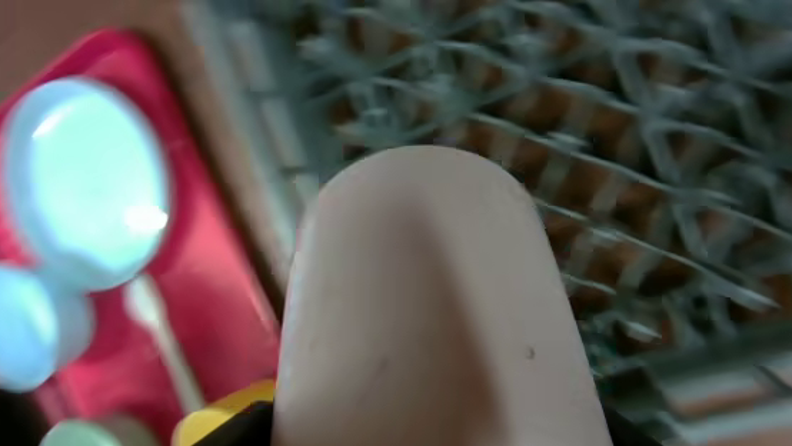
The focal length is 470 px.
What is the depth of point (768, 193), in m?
0.28
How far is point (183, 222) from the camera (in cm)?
40.7
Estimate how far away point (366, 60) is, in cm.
32.7
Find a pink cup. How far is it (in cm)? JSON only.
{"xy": [433, 315], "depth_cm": 8.0}
